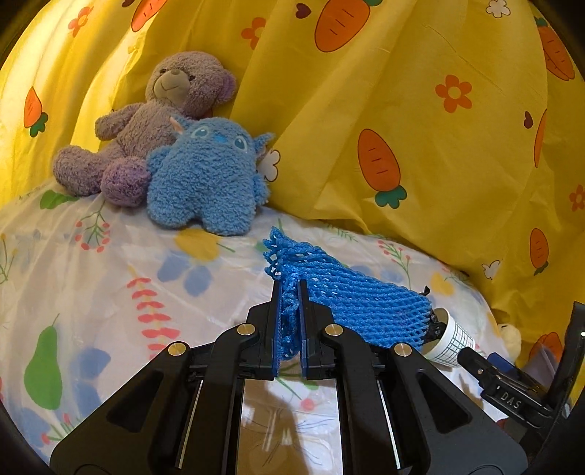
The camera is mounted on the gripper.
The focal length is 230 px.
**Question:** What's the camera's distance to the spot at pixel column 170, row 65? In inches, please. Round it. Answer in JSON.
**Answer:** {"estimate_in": 12}

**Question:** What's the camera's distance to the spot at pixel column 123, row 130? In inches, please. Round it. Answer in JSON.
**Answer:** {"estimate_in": 13}

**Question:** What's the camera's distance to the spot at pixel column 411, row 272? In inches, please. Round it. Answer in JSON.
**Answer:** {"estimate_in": 14}

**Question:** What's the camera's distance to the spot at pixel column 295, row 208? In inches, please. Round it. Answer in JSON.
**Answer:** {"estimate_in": 15}

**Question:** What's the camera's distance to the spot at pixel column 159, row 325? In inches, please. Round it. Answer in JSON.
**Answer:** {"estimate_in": 7}

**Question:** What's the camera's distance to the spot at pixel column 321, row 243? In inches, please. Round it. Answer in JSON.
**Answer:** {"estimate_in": 15}

